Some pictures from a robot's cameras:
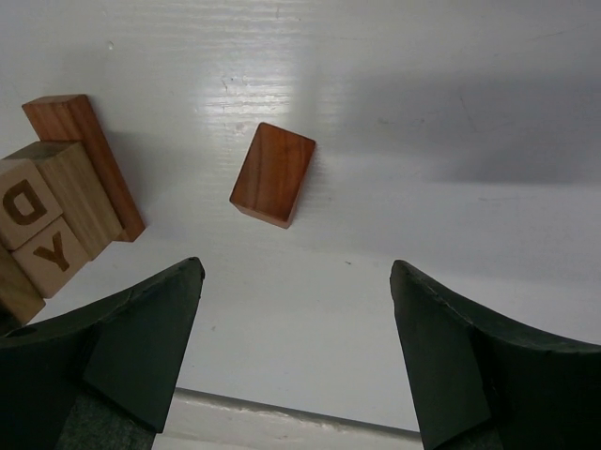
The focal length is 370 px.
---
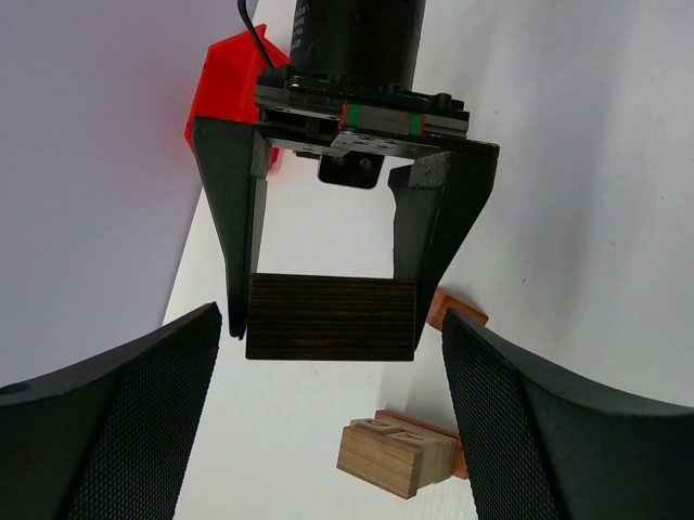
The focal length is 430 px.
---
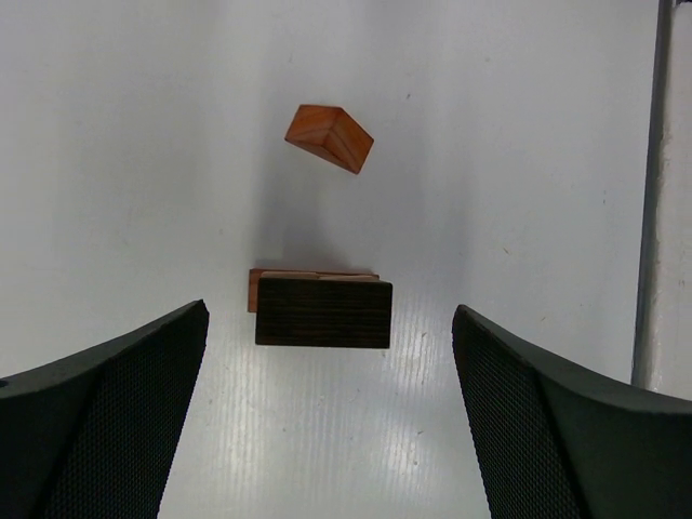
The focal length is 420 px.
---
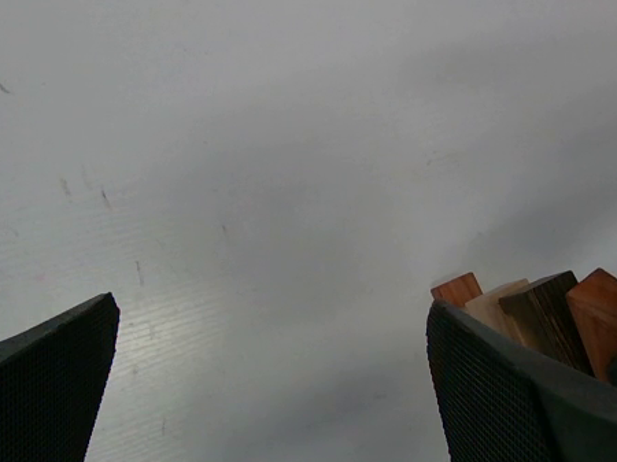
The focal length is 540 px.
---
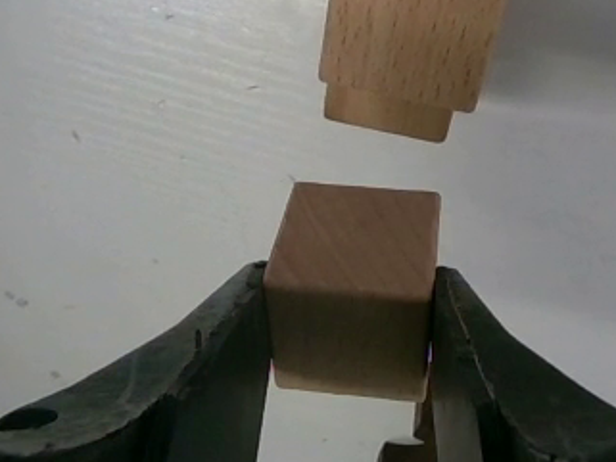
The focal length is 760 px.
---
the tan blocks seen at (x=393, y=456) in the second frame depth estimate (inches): 11.1
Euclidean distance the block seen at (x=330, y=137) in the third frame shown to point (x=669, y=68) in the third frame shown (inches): 11.0
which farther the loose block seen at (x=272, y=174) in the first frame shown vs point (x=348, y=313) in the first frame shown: point (x=348, y=313) in the first frame shown
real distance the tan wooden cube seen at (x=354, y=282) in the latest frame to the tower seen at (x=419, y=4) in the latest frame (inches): 1.9
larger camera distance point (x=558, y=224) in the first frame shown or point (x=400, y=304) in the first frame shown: point (x=558, y=224) in the first frame shown
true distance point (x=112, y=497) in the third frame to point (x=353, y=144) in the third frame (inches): 9.9
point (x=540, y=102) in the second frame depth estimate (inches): 14.8
